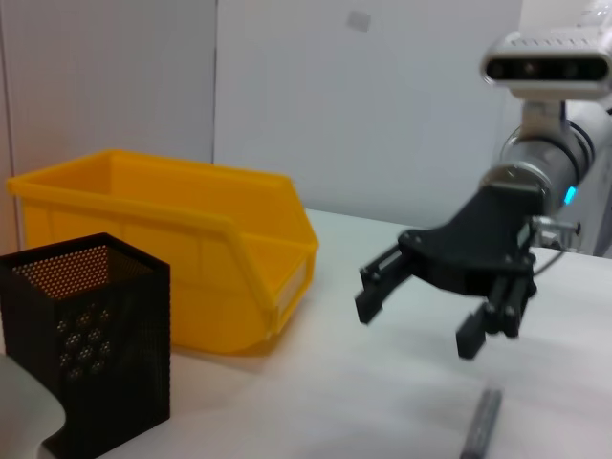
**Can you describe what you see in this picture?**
A robot arm with a black gripper is over a white table with a yellow plastic bin, a black mesh container and a slim grey object on it.

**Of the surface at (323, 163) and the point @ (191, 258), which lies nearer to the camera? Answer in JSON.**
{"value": "point @ (191, 258)"}

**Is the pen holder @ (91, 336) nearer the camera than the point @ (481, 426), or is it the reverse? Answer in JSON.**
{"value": "pen holder"}

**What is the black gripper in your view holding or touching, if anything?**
Nothing, its jaws are empty

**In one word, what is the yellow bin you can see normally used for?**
Storage

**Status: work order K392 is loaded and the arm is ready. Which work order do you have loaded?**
The loaded work order is K392.

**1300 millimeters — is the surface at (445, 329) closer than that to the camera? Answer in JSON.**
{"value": true}

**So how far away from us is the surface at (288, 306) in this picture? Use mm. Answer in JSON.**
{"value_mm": 473}

